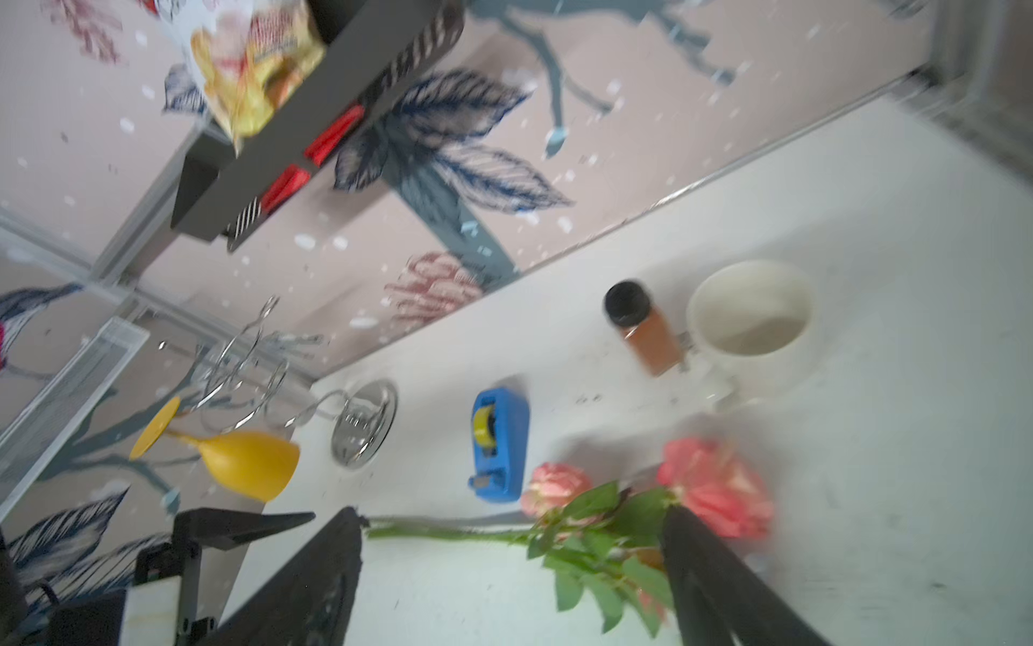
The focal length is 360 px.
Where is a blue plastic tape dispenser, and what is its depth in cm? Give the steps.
Location: (500, 407)
Edges: (472, 443), (526, 446)
Size in pixels = √((526 - 472)² + (446 - 443)²) = 54 px
True size ≈ 6.4 cm
Depth = focal length · true size / size in pixels = 360 · 6.4 / 54 = 42.7 cm
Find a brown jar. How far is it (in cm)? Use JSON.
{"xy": [640, 321], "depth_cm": 32.8}
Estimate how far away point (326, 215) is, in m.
0.603
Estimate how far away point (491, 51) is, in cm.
43.1
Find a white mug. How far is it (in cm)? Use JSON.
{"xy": [751, 310], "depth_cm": 31.3}
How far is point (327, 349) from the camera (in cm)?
86.0
